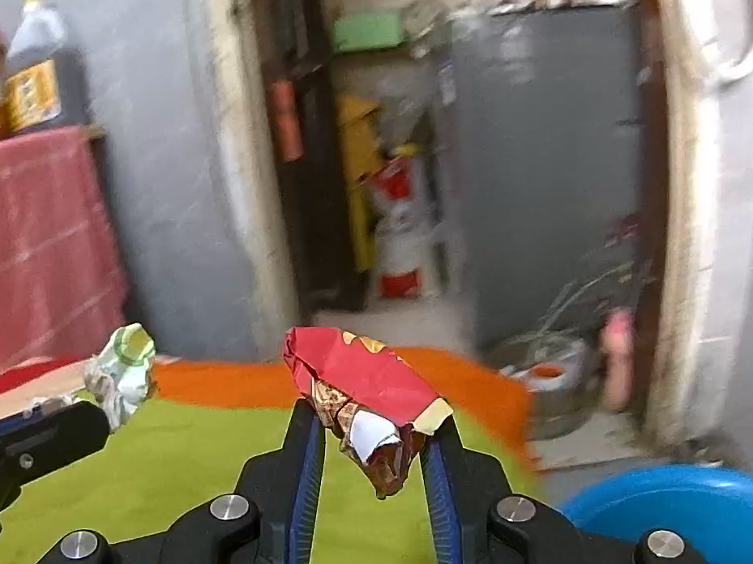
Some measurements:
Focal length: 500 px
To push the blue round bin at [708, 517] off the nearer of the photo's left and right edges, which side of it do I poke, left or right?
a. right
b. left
b

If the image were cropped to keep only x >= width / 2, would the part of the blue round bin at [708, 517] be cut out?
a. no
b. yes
a

